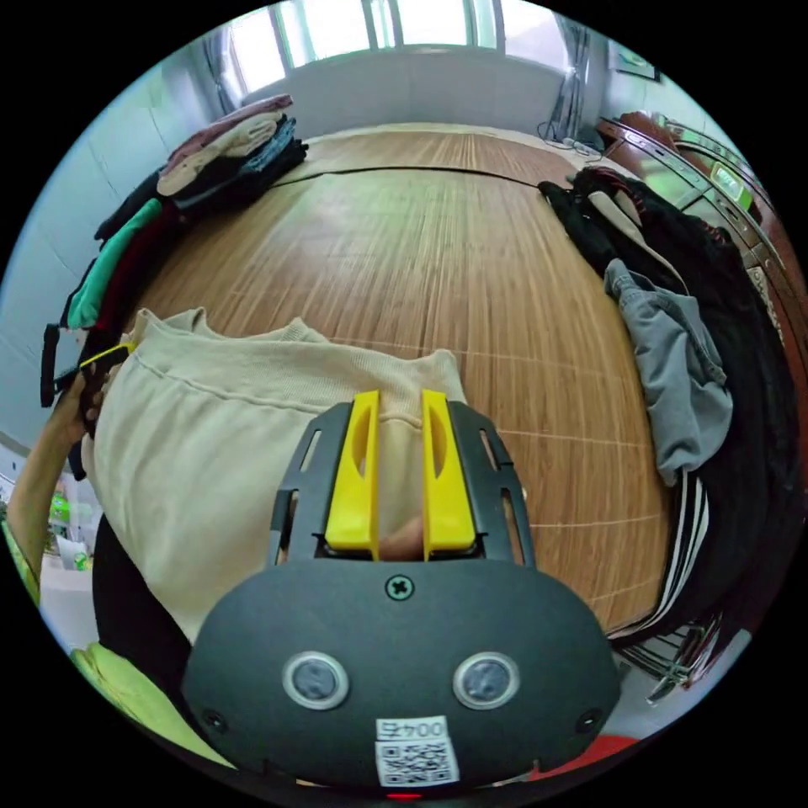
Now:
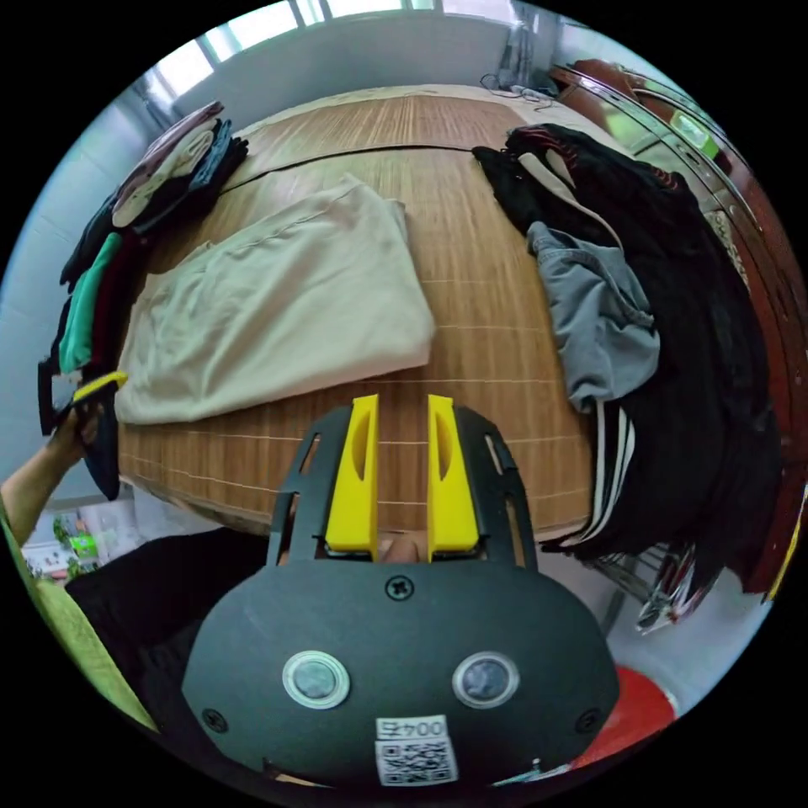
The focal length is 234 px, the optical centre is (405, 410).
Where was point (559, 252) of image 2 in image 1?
[644, 294]
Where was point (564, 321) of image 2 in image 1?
[655, 373]
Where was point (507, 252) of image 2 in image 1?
[586, 289]
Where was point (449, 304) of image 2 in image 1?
[529, 334]
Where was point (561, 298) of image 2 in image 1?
[651, 345]
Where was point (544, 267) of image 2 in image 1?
[631, 308]
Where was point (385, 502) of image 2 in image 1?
hidden
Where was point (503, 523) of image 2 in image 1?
on the gripper
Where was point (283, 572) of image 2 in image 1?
on the gripper
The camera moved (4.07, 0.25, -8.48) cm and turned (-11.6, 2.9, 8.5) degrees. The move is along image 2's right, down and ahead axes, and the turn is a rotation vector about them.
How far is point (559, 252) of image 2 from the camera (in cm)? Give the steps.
Match in image 1: (644, 294)
Lens distortion: too large to triangulate
Depth by eye: about 22.4 cm
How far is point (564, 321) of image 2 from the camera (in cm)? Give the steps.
Match in image 1: (655, 373)
Lens distortion: too large to triangulate
Depth by eye: about 23.5 cm
